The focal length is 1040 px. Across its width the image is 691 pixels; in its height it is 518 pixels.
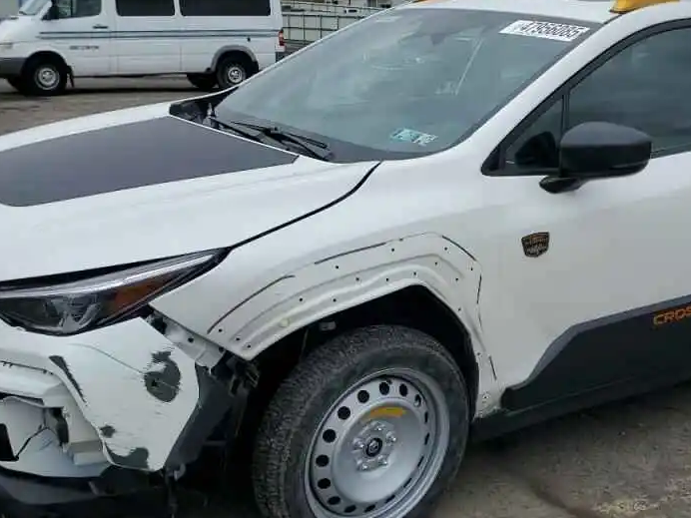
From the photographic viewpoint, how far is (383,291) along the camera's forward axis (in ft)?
10.1

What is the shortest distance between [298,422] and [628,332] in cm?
138

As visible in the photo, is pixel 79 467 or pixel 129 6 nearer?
pixel 79 467

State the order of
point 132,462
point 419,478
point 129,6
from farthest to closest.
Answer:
point 129,6 > point 419,478 > point 132,462

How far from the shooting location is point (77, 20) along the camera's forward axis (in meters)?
19.4

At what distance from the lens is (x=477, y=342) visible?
3341 millimetres

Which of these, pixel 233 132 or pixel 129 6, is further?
pixel 129 6

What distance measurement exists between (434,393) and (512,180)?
2.43ft

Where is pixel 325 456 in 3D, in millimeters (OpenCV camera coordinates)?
(-61, 601, 3150)

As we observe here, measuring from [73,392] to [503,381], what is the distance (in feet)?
4.75

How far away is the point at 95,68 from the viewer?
64.5 ft

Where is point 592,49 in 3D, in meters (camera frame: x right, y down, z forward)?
(0.87, -0.74, 3.61)

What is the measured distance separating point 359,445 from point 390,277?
0.56 metres

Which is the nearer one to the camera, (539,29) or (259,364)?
(259,364)

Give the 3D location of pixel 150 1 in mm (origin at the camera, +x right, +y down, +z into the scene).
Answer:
(-3627, -4815, 19815)

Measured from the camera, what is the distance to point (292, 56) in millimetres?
4691

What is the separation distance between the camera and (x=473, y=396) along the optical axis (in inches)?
135

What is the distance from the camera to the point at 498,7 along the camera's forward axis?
4140mm

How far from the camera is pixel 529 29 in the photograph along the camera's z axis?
151 inches

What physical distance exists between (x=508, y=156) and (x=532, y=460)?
4.40 feet

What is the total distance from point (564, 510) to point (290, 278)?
1.47 meters

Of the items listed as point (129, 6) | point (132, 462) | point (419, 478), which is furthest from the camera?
point (129, 6)

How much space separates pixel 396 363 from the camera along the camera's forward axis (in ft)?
10.4
